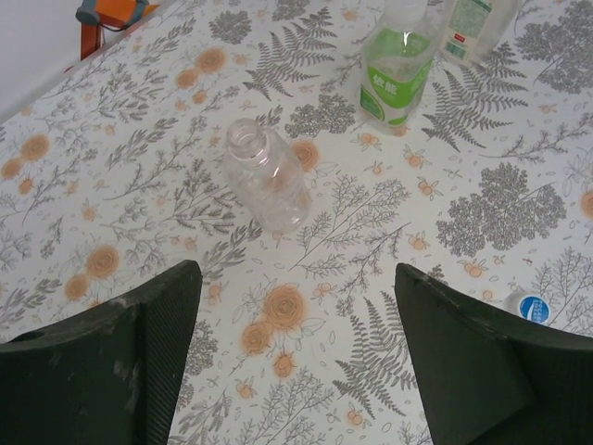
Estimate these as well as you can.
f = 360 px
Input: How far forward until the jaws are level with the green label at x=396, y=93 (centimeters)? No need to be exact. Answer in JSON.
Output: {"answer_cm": 23}
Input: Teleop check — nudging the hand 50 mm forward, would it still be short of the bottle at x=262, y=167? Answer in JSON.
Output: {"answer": true}
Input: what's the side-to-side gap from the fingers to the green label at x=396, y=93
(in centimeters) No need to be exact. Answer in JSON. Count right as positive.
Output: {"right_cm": 9}
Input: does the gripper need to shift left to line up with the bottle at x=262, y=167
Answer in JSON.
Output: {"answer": true}
